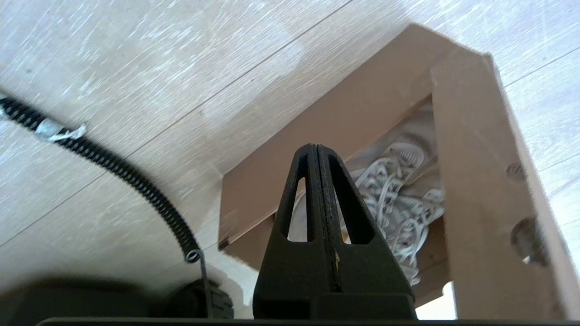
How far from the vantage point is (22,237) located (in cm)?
44.2

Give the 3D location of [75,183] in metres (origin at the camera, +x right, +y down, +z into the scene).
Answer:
(-0.295, 0.022, 0.403)

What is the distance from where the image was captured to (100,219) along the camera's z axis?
0.443m

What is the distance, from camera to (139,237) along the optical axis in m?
0.472

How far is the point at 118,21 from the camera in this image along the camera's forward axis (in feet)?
0.963

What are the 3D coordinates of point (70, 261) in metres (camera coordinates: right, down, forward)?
(-0.361, 0.157, 0.481)

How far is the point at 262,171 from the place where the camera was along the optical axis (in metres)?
0.357

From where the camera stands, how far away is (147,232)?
18.46 inches

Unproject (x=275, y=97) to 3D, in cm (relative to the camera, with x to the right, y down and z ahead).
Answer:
(-1.7, -8.5, 35.9)

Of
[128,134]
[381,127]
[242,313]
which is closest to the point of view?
[381,127]

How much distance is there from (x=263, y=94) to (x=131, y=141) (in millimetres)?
179

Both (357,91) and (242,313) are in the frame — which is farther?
(242,313)

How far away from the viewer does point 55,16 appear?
0.286m

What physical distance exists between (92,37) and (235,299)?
1.634ft

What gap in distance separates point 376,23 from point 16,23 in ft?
1.192

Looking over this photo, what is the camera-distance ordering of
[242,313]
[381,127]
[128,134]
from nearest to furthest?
[381,127], [128,134], [242,313]

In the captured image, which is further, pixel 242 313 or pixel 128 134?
pixel 242 313

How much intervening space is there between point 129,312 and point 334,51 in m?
0.503

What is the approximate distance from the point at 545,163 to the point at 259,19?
50.7cm

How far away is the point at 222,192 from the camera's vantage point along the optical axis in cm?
39.8

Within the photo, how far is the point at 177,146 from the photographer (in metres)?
0.386

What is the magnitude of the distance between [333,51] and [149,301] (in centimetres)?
55.6
